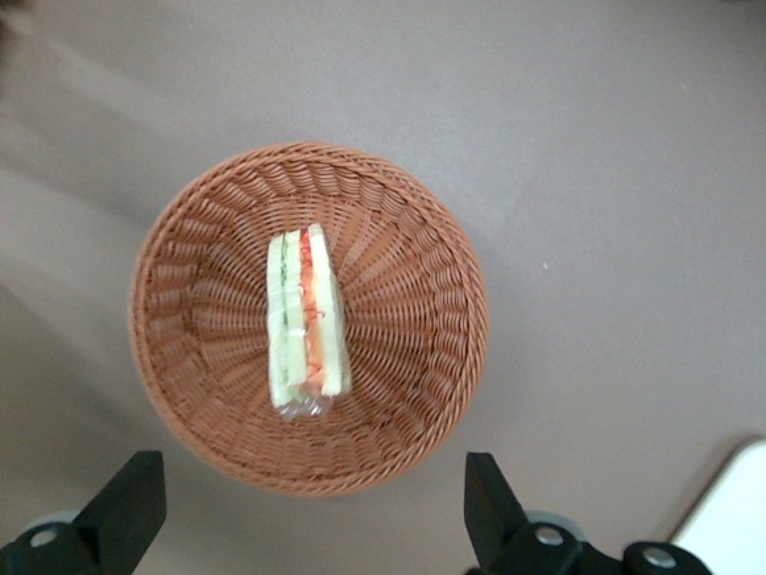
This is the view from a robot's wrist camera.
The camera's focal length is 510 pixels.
Left of the end effector or right of it, where's the sandwich wedge?
Left.
How far forward until the jaws are level with the woven basket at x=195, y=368? [metres] Roughly is fine.
0.29 m.
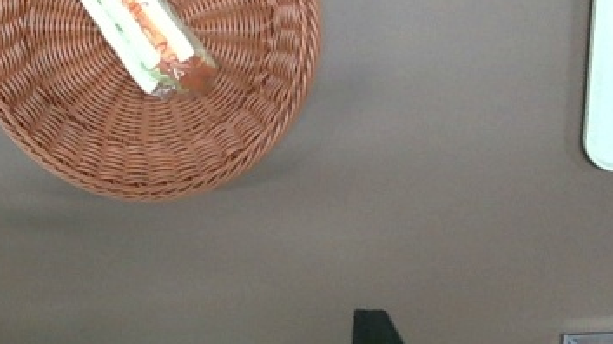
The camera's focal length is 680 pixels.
Left of the end effector or right of it, where's the sandwich?
Left.
How far forward until the jaws are level with the sandwich? [metres] Roughly is fine.
0.36 m.
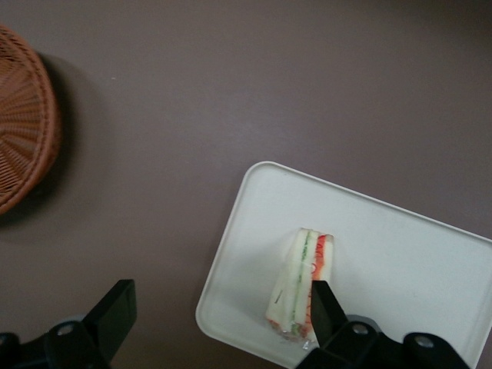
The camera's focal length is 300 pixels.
Left of the end effector or right of it, where's the tray at x=400, y=254?
Right.
How far forward until the jaws are level with the tray at x=400, y=254? [metres] Roughly is fine.
0.24 m.
